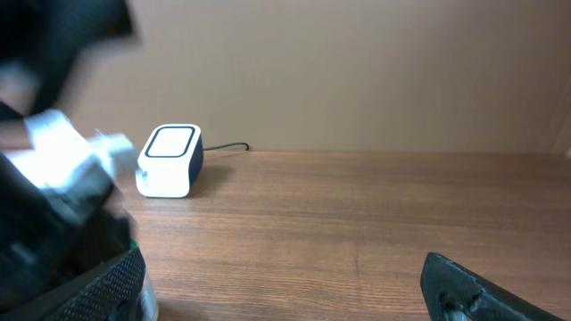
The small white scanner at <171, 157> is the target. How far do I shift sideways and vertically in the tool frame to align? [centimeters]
left by 18.4, down by 12.1
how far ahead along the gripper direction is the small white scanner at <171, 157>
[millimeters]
357
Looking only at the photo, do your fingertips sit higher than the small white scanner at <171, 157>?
no
